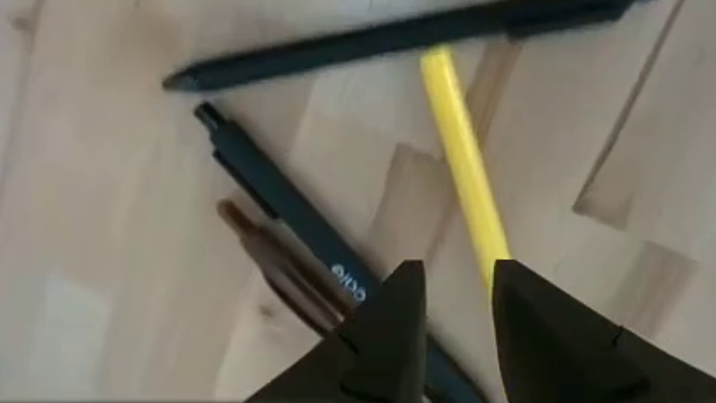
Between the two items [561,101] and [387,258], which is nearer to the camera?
[561,101]

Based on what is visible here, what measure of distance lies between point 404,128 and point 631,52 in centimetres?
6.8

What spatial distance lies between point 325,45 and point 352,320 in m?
0.100

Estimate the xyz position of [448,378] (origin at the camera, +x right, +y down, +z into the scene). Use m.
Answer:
(0.030, 0.058, 0.180)

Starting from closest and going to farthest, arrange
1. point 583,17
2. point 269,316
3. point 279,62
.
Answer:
point 583,17
point 279,62
point 269,316

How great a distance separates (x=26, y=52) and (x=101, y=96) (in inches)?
1.04

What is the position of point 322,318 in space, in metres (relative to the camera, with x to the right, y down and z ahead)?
(-0.011, 0.038, 0.183)

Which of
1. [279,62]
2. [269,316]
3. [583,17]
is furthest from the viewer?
[269,316]

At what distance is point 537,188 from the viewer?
162 millimetres

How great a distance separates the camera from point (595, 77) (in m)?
0.151

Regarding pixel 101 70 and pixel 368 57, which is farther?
pixel 101 70

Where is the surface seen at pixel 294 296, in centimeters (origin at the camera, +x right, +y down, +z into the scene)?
(-2.0, 3.0, 18.2)

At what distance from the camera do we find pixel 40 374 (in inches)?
8.46

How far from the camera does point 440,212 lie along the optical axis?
170mm

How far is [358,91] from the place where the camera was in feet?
0.542

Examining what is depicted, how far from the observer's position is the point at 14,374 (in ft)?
0.713

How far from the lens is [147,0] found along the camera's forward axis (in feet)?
0.558

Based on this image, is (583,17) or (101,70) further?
(101,70)

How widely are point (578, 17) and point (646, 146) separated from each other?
4.3cm

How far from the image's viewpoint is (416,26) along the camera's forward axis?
0.152 meters

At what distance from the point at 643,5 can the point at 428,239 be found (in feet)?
0.298

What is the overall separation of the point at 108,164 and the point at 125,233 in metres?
0.023

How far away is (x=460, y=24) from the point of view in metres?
0.149
